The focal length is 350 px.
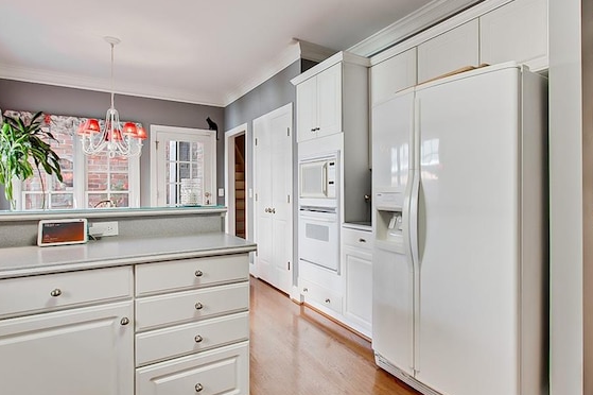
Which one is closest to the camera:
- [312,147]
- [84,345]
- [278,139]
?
[84,345]

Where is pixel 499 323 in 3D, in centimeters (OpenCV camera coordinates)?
(91, 57, 153)

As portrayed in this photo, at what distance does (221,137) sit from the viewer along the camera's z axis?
18.9 feet

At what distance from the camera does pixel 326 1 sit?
2747mm

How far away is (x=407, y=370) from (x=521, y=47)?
2.01 meters

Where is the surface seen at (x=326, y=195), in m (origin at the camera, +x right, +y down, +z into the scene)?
(0.27, -0.01, 3.15)

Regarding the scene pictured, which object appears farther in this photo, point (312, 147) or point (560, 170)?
point (312, 147)

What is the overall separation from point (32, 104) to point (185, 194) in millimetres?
3565

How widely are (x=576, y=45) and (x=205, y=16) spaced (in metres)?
2.71

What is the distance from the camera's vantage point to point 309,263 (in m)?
3.46

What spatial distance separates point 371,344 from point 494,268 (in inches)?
48.1

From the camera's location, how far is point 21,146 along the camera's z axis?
3820mm

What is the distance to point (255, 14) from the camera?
9.82 ft

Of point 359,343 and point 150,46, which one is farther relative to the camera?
point 150,46

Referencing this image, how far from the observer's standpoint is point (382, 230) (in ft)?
7.19

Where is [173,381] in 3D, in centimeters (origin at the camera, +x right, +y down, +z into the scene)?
(-55, 83, 159)

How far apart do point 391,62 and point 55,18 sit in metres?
2.93

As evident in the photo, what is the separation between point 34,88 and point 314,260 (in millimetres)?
4146

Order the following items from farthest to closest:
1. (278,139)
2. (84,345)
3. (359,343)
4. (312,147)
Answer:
(278,139) → (312,147) → (359,343) → (84,345)

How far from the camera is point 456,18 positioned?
2407 millimetres

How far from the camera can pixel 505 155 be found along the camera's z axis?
4.95 ft

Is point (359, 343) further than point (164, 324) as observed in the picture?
Yes

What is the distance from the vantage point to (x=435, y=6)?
8.82 ft
